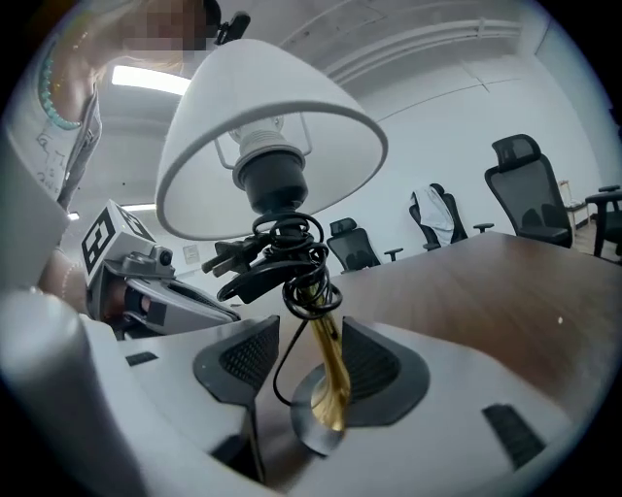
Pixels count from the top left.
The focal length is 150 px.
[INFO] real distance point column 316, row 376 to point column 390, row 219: 1.69 metres
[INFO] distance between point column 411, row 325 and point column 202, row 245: 5.09 metres
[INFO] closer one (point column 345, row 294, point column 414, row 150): Point column 345, row 294
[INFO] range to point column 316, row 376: 0.15 metres
